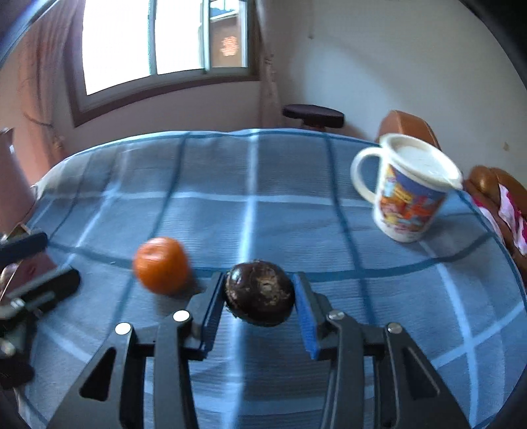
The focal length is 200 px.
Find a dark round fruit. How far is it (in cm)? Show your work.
Position in the image: (259, 289)
Edges: (225, 281), (294, 304)
Span in the image = √((294 - 225)² + (304 - 281)²) = 73 px
Real span ≈ 4.0 cm
Depth = focal length · real span / span in the image = 200 · 4.0 / 73 = 11.0 cm
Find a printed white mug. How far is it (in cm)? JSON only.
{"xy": [416, 178], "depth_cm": 13.0}
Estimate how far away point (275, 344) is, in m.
0.118
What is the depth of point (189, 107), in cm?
129.7
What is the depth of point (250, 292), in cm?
10.3
